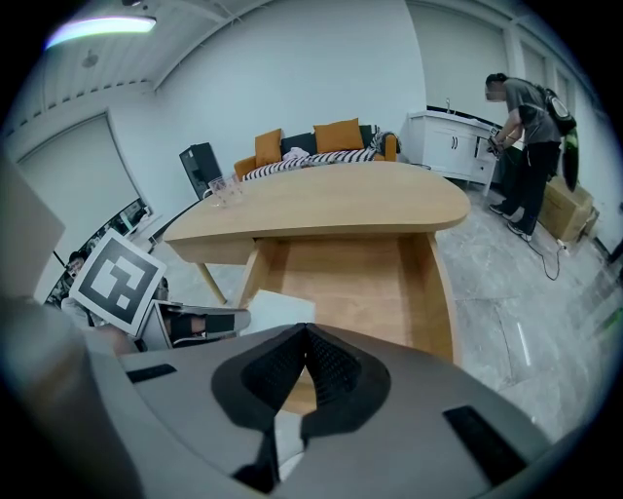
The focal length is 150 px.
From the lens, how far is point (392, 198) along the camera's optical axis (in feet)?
0.832

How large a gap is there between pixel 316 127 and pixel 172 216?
291.6cm

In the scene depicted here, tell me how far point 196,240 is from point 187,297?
0.812 meters

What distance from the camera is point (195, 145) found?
163.0cm

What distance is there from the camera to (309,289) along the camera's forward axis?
28.4 cm

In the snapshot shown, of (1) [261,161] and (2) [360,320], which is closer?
(2) [360,320]

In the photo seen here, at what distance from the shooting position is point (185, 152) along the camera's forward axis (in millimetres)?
1635

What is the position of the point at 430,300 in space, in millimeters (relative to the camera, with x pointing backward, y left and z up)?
(-198, -205, -82)

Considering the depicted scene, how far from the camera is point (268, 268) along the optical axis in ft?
1.060

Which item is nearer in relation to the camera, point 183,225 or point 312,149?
point 183,225

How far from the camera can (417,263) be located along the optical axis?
0.256 m

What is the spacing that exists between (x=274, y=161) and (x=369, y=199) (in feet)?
5.907

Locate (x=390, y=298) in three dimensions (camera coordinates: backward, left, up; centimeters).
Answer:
(-23.7, -14.8, -8.5)

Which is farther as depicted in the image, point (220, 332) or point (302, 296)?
point (302, 296)

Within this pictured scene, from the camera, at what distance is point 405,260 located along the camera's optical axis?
26.8 cm

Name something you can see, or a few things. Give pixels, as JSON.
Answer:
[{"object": "person", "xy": [525, 115]}]

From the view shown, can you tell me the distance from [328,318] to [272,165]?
1740 millimetres

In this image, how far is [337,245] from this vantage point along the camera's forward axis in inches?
12.99
